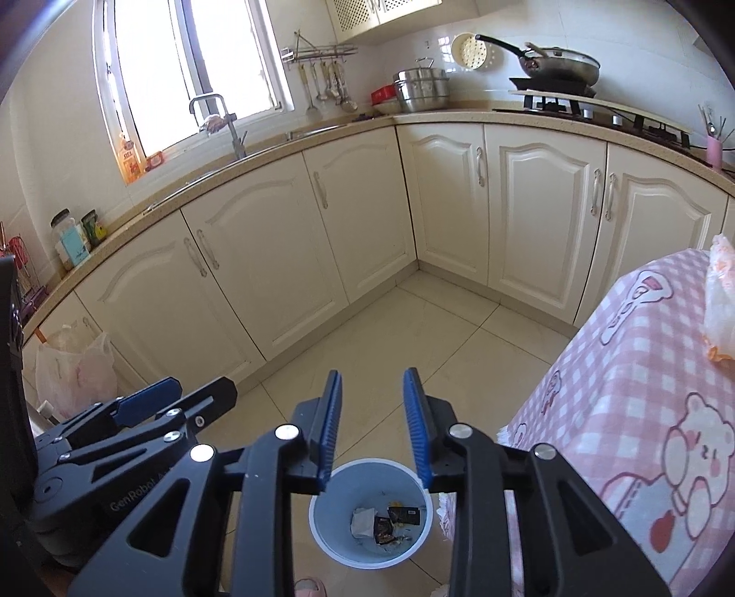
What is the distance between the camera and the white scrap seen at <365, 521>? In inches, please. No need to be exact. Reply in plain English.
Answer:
The depth of the white scrap seen at <365, 521> is 22 in.
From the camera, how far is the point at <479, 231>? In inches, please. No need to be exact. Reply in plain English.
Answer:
The range from the camera to the point at <479, 231> is 39 in.
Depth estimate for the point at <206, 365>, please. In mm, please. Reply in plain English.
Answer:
The point at <206, 365> lies at roughly 873 mm from the camera.
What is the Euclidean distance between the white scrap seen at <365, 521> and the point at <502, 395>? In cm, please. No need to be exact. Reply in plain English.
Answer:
Measured point to point, the white scrap seen at <365, 521> and the point at <502, 395> are 57 cm apart.
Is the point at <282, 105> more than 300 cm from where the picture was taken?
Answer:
No
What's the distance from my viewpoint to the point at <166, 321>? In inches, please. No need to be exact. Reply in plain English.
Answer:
From the viewpoint of this photo, the point at <166, 321> is 28 in away.
